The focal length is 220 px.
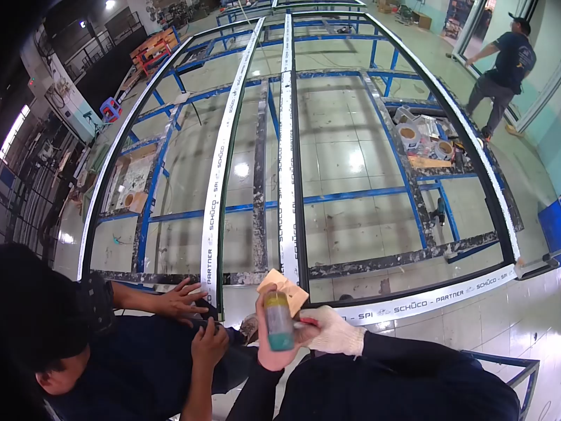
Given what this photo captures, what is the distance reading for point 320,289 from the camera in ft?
4.571

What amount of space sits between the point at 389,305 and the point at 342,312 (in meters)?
0.147

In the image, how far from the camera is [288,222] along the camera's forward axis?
27.42 inches

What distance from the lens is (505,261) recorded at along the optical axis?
50.0 cm

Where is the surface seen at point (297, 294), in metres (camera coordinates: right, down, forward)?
(0.026, 0.139, 0.339)

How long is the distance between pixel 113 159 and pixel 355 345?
5.365 feet

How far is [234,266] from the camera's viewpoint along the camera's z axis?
1559 millimetres

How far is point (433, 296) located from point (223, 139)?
101.6 cm

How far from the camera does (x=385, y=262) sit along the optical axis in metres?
0.637

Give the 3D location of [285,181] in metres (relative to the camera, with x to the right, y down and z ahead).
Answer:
(0.017, -0.103, 0.757)

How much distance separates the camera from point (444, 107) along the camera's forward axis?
85.1cm

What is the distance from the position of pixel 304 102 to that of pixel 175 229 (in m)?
1.852

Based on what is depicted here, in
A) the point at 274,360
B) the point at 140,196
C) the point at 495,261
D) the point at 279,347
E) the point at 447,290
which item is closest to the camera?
the point at 279,347

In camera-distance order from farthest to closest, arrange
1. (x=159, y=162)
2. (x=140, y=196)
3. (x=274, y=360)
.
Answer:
(x=159, y=162) → (x=140, y=196) → (x=274, y=360)

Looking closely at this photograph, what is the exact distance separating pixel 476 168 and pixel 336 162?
1.190m

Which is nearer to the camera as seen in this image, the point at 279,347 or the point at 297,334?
the point at 279,347

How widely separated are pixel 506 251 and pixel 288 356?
94.9 cm

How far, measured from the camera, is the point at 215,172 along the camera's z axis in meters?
0.831

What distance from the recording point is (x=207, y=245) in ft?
2.341

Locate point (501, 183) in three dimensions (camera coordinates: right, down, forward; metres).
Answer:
(1.090, -0.143, 0.642)

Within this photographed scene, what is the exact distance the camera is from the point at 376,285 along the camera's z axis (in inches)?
52.78

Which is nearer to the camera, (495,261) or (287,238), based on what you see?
(287,238)

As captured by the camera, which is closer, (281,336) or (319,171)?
(281,336)
